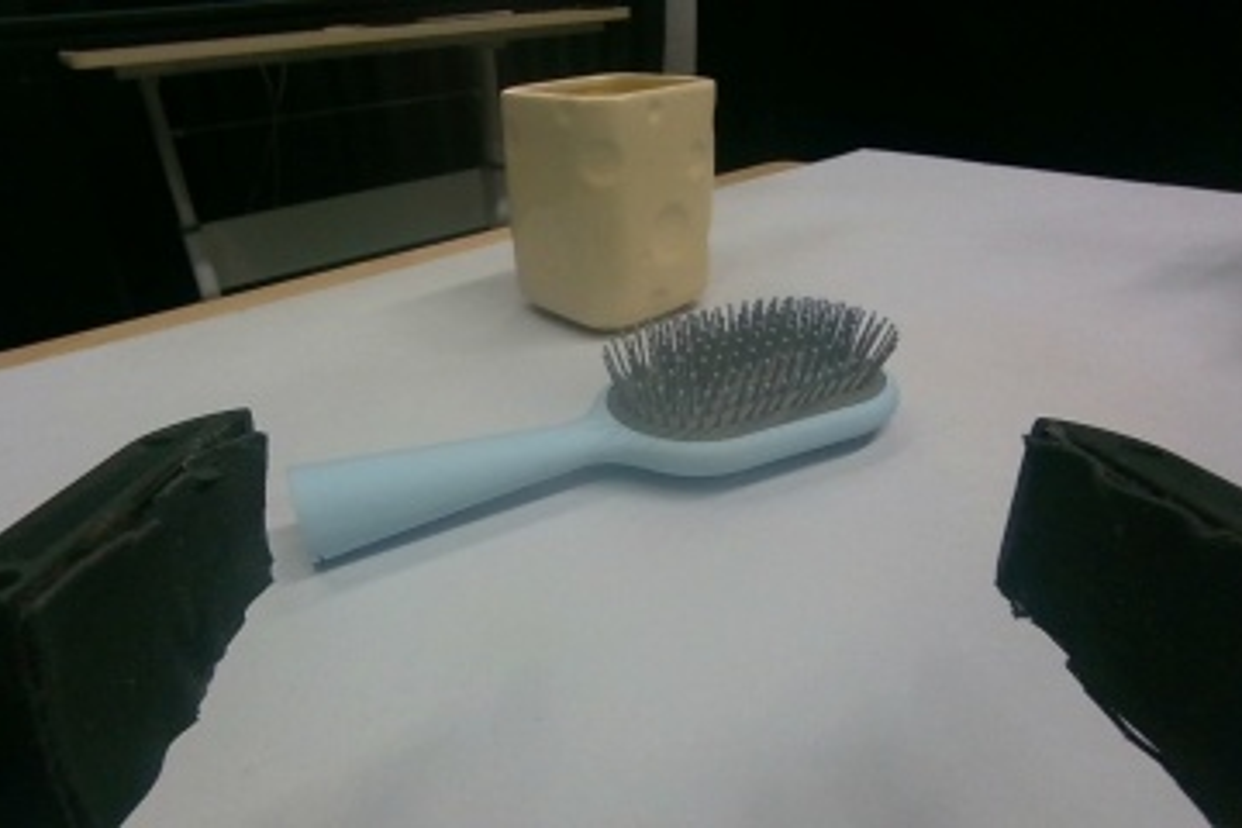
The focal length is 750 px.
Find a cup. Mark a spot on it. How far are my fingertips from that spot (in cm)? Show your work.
Where the fingertips would meet: at (626, 464), depth ≈ 11.4 cm
Cup: at (608, 170), depth ≈ 32.8 cm
Forward = object depth − fingertip depth = 32.8 − 11.4 = 21.4 cm
Right of the fingertips ≈ 1.1 cm
Down from the fingertips ≈ -11.5 cm
Straight-line distance = √(forward² + right² + down²) = √(21.4² + 1.1² + (-11.5)²) = 24.3 cm
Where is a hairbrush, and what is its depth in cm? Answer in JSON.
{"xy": [643, 432], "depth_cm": 25.3}
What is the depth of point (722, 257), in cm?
47.5
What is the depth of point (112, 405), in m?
0.341
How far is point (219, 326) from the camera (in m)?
0.426
